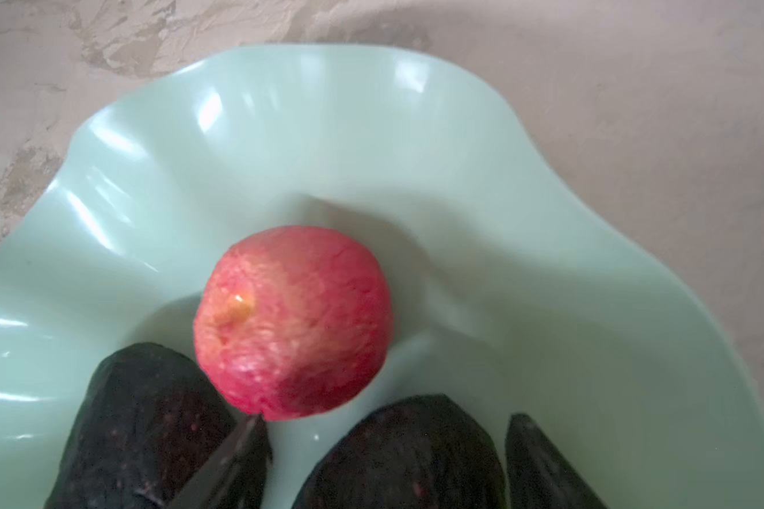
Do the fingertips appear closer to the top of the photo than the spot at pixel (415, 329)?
Nope.
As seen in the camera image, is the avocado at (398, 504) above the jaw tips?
Nope.
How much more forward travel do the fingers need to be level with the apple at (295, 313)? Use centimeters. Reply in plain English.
The remaining forward travel before the fingers are even with the apple at (295, 313) is 2.4 cm.
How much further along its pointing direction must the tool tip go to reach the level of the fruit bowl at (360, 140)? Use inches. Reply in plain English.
The approach depth from the fingertips to the fruit bowl at (360, 140) is about 2.2 in.
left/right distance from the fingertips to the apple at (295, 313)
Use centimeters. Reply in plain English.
Measured left/right from the fingertips, the apple at (295, 313) sits 2.4 cm left.
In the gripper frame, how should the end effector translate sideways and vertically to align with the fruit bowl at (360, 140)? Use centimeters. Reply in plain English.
The alignment correction needed for the fruit bowl at (360, 140) in gripper coordinates is 0.7 cm left and 5.4 cm up.
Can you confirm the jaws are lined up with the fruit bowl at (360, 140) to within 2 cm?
Nope
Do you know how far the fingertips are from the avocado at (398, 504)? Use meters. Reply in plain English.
The avocado at (398, 504) is located 0.013 m from the end effector's fingertips.
